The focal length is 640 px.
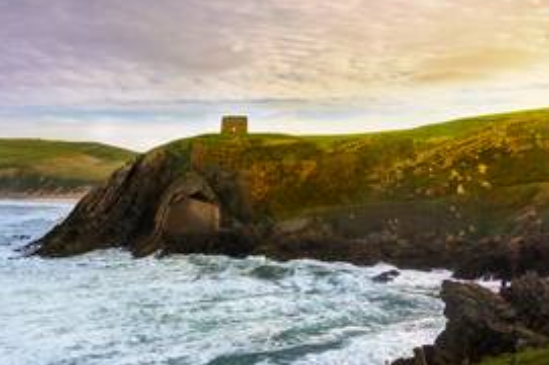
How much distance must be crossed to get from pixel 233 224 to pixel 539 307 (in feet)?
149

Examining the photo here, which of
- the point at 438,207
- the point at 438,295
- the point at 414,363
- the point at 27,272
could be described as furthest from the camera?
the point at 438,207

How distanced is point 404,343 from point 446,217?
1422 inches

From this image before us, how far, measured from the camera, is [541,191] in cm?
7073

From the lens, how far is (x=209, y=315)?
44.8m

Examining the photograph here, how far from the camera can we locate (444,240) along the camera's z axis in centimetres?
6837

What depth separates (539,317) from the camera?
38820 mm

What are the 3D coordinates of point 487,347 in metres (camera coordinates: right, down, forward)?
(10.58, 8.30, 34.06)

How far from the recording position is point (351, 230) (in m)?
74.2

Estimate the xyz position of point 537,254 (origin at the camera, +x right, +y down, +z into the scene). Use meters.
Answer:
(22.83, 6.24, 59.27)

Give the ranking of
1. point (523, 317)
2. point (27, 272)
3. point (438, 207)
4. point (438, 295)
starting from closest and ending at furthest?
1. point (523, 317)
2. point (438, 295)
3. point (27, 272)
4. point (438, 207)

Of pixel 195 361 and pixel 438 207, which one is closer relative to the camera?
pixel 195 361

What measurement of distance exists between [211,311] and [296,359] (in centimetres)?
1270

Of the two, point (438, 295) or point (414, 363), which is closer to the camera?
point (414, 363)

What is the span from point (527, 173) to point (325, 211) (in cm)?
2470

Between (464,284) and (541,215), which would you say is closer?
(464,284)

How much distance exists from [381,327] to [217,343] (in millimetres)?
11002

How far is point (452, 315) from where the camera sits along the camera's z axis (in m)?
36.5

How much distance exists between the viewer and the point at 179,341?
124ft

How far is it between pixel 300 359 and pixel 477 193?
48390 millimetres

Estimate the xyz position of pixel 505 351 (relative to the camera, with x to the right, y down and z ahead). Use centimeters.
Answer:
(1119, 827, 3324)

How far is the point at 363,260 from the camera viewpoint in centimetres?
6774

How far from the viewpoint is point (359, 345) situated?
123ft
